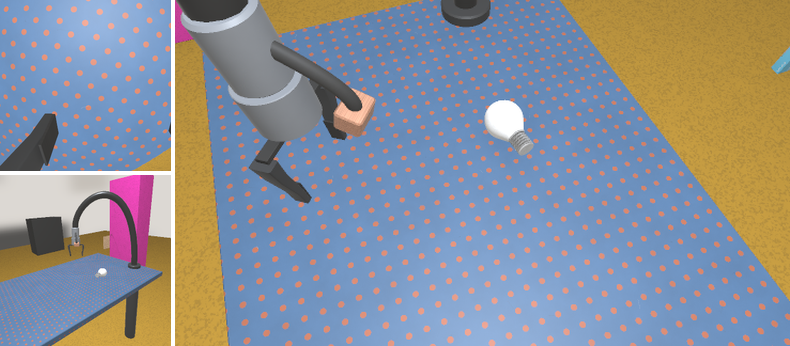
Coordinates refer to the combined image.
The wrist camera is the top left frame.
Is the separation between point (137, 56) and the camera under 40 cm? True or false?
True.
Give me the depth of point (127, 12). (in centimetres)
16.3
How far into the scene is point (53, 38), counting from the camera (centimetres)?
17.7
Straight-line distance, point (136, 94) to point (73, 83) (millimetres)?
81
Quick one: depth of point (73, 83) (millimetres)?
193
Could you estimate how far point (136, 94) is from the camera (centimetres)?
19.3
